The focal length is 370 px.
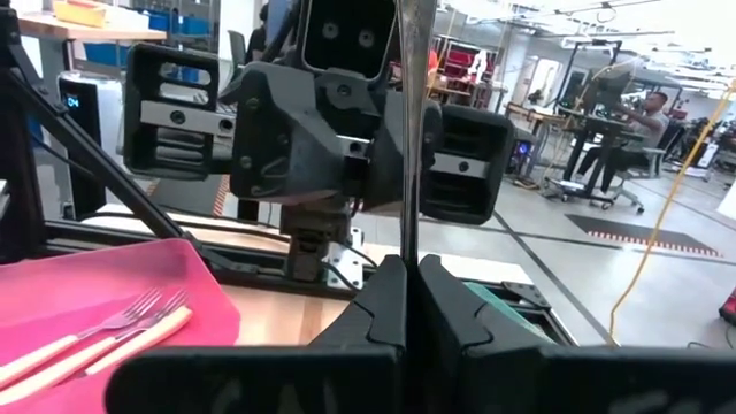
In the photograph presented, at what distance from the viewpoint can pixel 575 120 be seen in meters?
4.527

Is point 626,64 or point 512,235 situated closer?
point 512,235

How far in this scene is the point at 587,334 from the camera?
6.871 feet

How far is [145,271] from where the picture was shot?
464 millimetres

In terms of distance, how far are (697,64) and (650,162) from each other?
130.5cm

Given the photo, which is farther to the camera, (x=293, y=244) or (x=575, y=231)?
(x=575, y=231)

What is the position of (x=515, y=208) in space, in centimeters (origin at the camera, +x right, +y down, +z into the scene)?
(147.6, -0.1, 385.5)

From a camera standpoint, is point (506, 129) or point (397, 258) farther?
point (506, 129)

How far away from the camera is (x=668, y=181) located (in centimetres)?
530.2

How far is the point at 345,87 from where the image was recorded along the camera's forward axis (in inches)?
7.46

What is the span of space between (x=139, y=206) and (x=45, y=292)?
0.130 m

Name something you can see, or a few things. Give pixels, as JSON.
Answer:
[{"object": "slim black fork", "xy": [408, 128]}]

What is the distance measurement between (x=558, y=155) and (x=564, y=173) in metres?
0.360

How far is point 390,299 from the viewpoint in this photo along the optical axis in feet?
0.253

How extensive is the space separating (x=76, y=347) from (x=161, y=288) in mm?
111

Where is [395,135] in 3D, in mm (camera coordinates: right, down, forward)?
(9, -29, 145)

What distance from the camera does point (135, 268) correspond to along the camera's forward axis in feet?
1.494

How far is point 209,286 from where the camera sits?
0.418 meters
